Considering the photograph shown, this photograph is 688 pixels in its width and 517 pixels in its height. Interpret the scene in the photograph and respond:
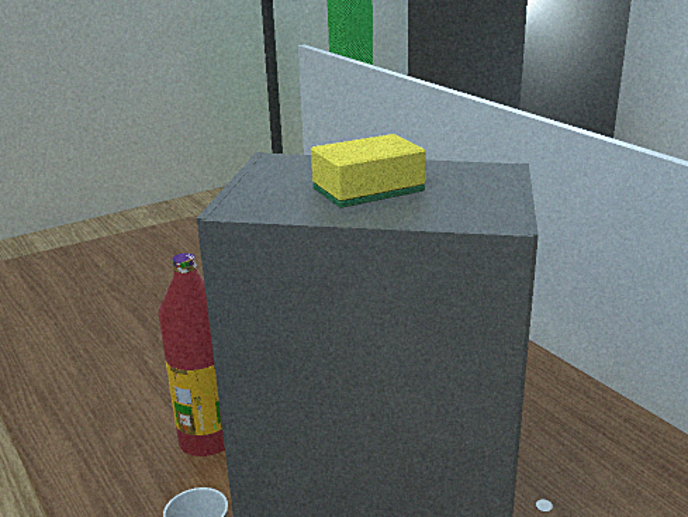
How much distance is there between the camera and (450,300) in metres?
0.644

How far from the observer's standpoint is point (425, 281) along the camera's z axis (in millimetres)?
640

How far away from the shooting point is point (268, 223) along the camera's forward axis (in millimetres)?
644

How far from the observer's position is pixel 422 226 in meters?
0.630

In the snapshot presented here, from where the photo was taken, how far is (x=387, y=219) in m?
0.646

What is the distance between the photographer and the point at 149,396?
1.320m

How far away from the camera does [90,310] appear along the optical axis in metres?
1.597

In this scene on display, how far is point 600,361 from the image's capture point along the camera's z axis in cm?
138.1

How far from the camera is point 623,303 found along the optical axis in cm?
129.5
